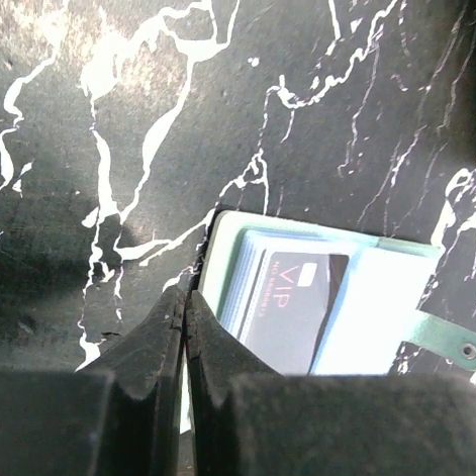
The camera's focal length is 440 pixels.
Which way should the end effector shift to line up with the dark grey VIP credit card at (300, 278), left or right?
Right
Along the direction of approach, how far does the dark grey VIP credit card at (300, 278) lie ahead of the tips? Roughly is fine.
Approx. 3 centimetres
